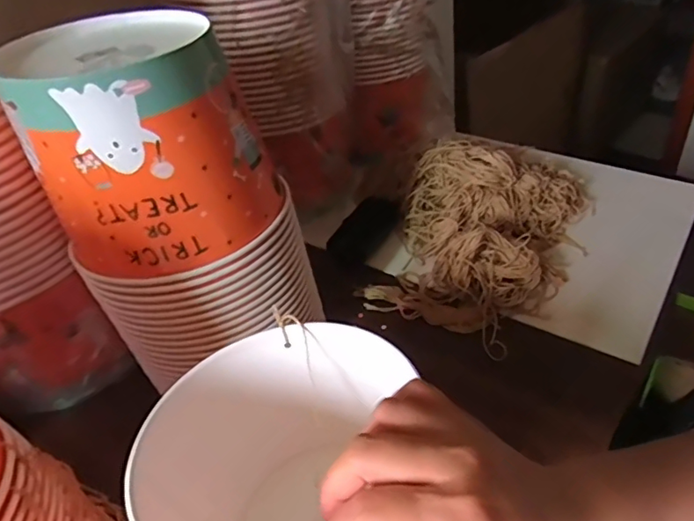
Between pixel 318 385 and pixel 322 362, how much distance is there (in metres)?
0.02

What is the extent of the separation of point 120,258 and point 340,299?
0.24m

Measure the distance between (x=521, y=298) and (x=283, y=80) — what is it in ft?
1.11

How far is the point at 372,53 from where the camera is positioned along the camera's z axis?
26.30 inches

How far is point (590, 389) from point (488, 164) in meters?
0.29

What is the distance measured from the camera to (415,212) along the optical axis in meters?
0.62

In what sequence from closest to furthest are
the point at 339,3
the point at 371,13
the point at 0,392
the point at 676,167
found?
1. the point at 0,392
2. the point at 339,3
3. the point at 371,13
4. the point at 676,167

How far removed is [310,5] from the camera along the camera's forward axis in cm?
54.2

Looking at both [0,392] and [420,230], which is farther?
[420,230]

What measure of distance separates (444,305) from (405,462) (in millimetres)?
334

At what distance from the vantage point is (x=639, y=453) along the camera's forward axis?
28.5 centimetres

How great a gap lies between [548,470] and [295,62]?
0.47 meters

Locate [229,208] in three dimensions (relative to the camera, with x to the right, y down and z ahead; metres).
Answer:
(-0.078, -0.036, 0.381)

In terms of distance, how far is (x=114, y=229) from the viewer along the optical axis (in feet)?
1.22

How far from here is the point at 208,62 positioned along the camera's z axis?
1.197 ft

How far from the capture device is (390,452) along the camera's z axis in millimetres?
214

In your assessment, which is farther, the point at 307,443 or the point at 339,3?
the point at 339,3

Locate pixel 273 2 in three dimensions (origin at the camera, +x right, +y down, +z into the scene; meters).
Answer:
(-0.065, -0.249, 0.532)

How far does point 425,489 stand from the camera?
204 millimetres

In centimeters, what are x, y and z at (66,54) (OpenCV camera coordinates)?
(-17.9, -13.5, 38.5)

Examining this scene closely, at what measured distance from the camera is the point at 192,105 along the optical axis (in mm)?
349

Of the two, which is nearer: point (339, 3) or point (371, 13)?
point (339, 3)

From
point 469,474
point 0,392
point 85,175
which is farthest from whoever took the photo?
point 0,392
